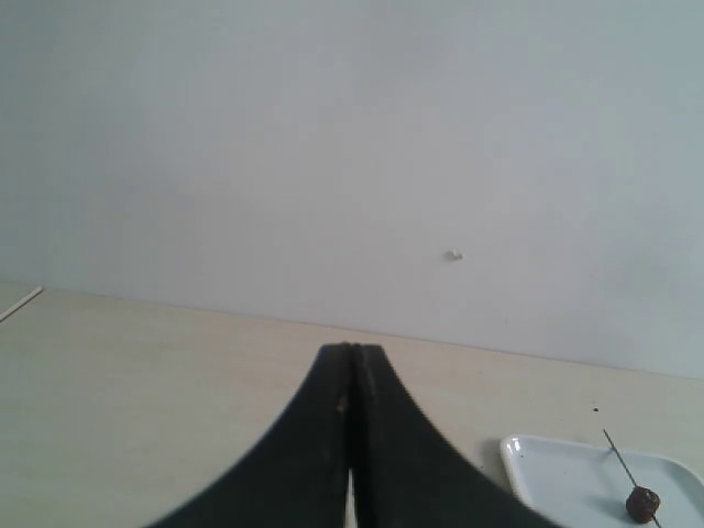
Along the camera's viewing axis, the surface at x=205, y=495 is 6.4 centimeters out.
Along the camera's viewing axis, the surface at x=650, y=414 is 63.7 centimeters out.
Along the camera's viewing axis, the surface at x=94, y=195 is 66.2 centimeters out.
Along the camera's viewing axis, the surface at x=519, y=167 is 64.6 centimeters out.
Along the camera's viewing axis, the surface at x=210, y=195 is 66.1 centimeters out.
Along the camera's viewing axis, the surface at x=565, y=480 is 50.2 centimeters out.
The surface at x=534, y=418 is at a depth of 59.5 centimeters.
